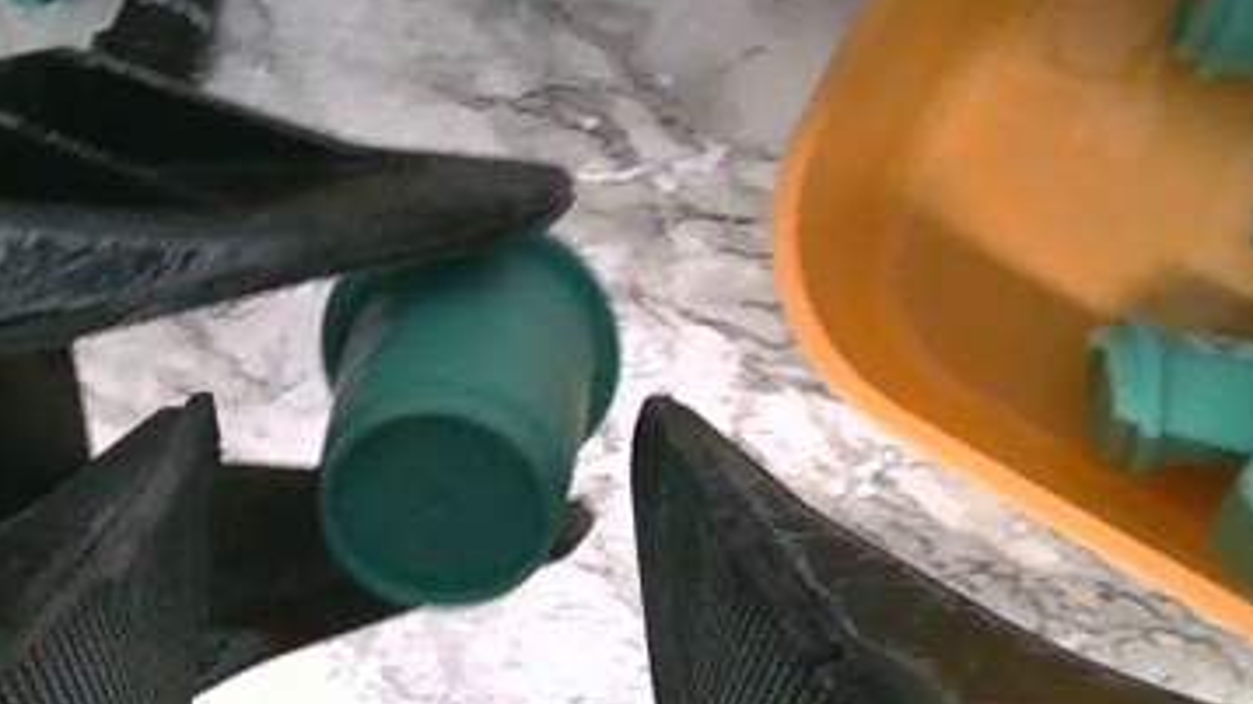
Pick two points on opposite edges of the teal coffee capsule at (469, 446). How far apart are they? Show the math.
Physical size ≈ 3.8 cm
Edge pixels: (469, 257), (469, 604)
Size in pixels = 604 − 257 = 347 px
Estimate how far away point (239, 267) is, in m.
0.14
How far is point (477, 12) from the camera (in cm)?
40.3
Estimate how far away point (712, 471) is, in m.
0.12
